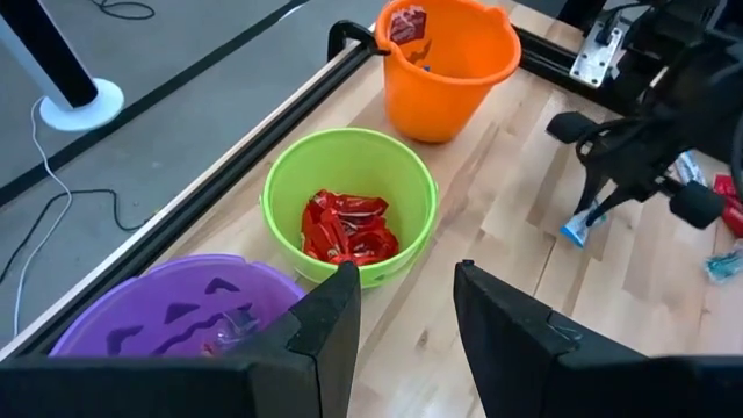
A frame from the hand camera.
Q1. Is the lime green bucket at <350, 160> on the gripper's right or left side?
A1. left

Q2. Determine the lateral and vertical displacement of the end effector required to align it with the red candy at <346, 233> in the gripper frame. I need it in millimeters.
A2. 40 millimeters left and 98 millimeters down

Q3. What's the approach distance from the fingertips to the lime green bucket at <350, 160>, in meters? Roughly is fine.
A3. 0.29 meters

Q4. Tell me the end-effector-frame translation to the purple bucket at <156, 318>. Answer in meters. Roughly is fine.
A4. 0.18 meters left, 0.12 meters down and 0.14 meters forward

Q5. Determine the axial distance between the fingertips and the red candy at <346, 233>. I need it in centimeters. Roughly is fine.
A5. 26 centimeters

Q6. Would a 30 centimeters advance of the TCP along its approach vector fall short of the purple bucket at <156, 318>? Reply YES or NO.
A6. NO

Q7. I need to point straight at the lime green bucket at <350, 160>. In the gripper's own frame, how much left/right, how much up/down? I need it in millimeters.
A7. 37 millimeters left and 27 millimeters down

